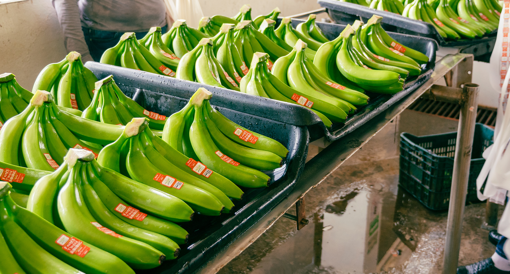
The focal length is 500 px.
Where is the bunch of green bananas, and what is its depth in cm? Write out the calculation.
Position in the image: (110, 211)
Edge pixels: (39, 180), (184, 241)
Apparent size = sqrt((184 - 39)^2 + (241 - 180)^2) = 157 px
Real size: about 27.4 cm
Depth = focal length * real size / apparent size = 500 * 27.4 / 157 = 87.3 cm
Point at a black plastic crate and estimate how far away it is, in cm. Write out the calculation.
Position in the image: (438, 166)
Edge pixels: (400, 183), (491, 140)
Apparent size = sqrt((491 - 400)^2 + (183 - 140)^2) = 101 px
Real size: about 41.1 cm
Depth = focal length * real size / apparent size = 500 * 41.1 / 101 = 203.5 cm
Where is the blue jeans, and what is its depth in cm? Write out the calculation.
Position in the image: (106, 40)
Edge pixels: (87, 44), (166, 28)
Apparent size = sqrt((166 - 87)^2 + (44 - 28)^2) = 81 px
Real size: about 32.8 cm
Depth = focal length * real size / apparent size = 500 * 32.8 / 81 = 202.5 cm
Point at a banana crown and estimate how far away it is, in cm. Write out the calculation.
Position in the image: (78, 155)
Edge pixels: (64, 158), (93, 154)
Apparent size = sqrt((93 - 64)^2 + (158 - 154)^2) = 29 px
Real size: about 5.2 cm
Depth = focal length * real size / apparent size = 500 * 5.2 / 29 = 89.7 cm
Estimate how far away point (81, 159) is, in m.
0.877
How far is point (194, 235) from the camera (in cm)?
90.6
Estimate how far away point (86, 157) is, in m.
0.879
